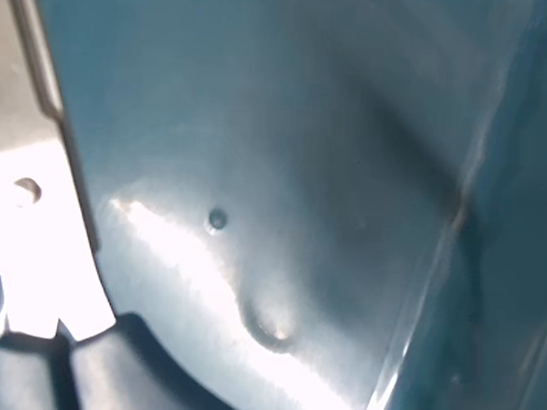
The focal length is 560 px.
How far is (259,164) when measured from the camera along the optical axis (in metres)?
0.174

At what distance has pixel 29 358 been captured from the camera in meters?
0.082

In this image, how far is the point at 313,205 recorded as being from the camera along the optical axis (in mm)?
172

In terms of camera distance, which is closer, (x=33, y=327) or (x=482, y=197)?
(x=33, y=327)

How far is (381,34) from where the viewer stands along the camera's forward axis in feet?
0.533

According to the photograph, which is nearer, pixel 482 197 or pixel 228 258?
pixel 482 197

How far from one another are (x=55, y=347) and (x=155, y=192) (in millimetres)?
101

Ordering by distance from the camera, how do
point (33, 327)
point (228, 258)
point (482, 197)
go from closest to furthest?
point (33, 327) < point (482, 197) < point (228, 258)

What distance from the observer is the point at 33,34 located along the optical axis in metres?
0.085

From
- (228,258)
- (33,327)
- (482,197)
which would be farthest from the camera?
(228,258)

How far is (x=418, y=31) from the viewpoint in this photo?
16.0 cm

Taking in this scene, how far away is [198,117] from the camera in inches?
6.93

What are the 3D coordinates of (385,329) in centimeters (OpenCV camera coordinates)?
(3.5, 3.6, 17.1)

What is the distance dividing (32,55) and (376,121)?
0.104 m

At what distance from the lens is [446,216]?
164 millimetres

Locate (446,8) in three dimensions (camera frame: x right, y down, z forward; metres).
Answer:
(0.048, -0.050, 0.158)

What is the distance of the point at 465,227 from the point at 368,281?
0.032 m

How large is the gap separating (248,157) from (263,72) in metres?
0.024

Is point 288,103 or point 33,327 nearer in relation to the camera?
point 33,327

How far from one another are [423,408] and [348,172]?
0.229 feet

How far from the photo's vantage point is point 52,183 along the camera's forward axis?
3.24 inches

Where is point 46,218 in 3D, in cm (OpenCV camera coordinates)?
(-3.3, 0.2, 8.2)
